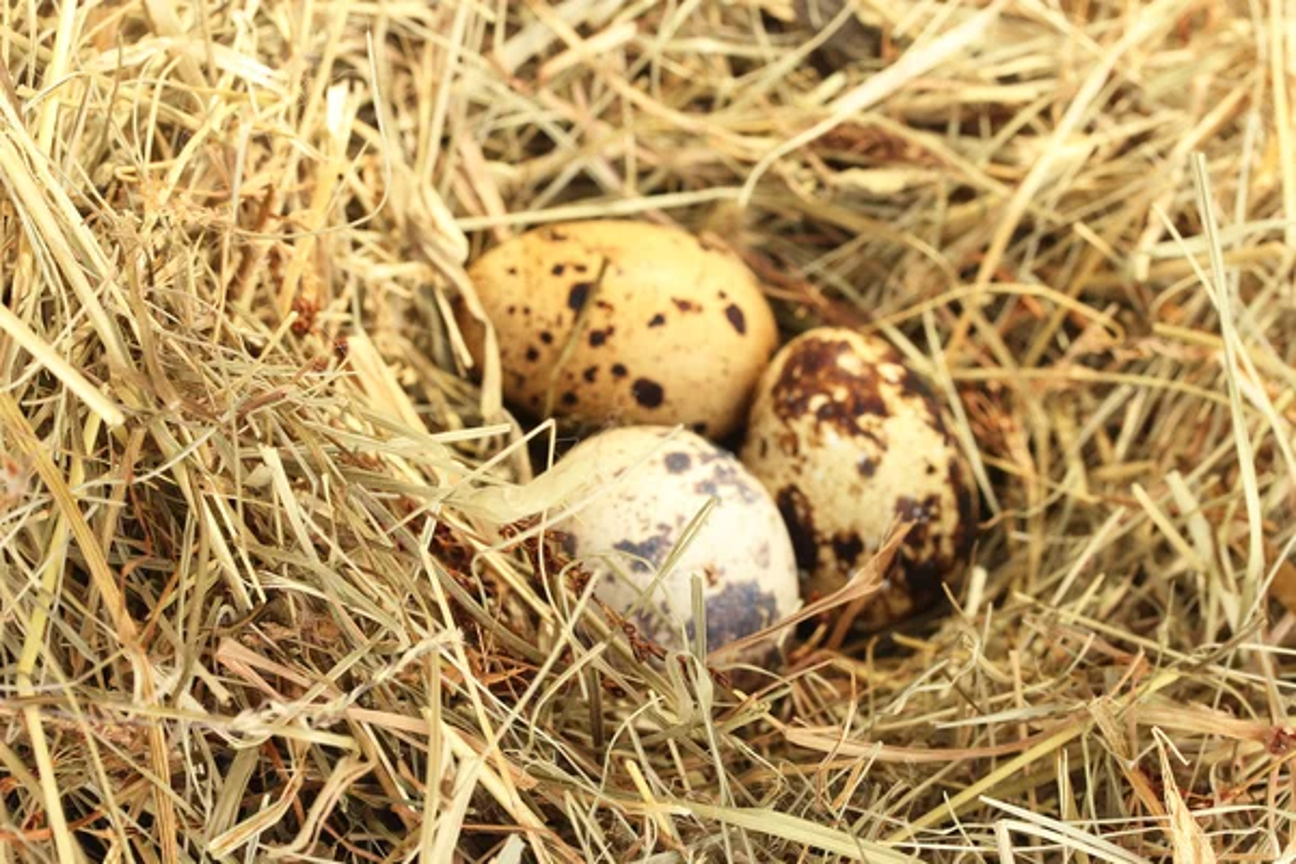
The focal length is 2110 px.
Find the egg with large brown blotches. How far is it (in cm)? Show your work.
Location: (623, 325)
Opposite edges: (461, 305), (772, 353)
Span in the image = √((772 - 461)² + (353 - 305)²) = 315 px
Actual span ≈ 3.3 cm
Distance from the camera = focal length × actual span / span in the image = 2110 × 3.3 / 315 = 22.1 cm
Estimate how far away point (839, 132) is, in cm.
24.6
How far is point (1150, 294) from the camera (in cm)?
24.0
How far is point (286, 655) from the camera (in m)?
0.17
